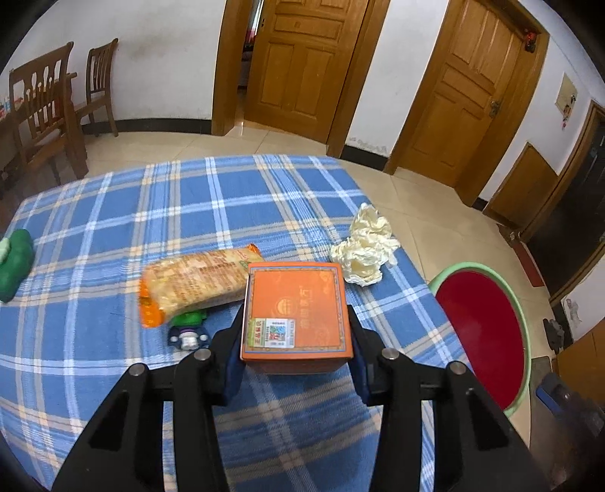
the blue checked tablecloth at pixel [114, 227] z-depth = 18.3 cm
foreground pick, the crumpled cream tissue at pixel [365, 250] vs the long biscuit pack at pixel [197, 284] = The long biscuit pack
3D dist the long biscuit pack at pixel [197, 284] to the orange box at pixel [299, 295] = 7.0 cm
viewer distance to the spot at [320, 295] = 9.6 cm
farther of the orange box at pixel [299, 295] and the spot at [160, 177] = The spot at [160, 177]
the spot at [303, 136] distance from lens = 175.0 cm
